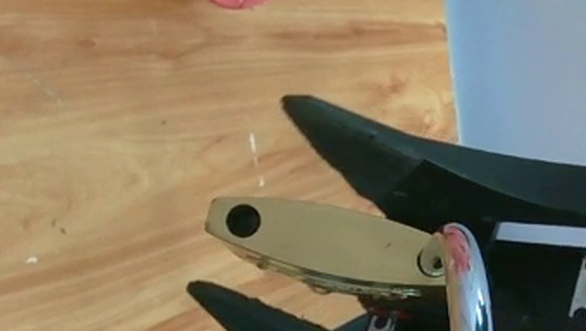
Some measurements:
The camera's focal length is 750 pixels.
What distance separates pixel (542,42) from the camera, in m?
0.798 meters
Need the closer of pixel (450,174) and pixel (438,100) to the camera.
Pixel (450,174)
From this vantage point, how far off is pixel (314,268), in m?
0.225 meters
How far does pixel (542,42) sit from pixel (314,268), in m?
0.653 meters
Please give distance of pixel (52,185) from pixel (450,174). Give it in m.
0.324 meters
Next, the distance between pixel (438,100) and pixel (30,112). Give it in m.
0.431 meters
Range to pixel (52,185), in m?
0.509 meters
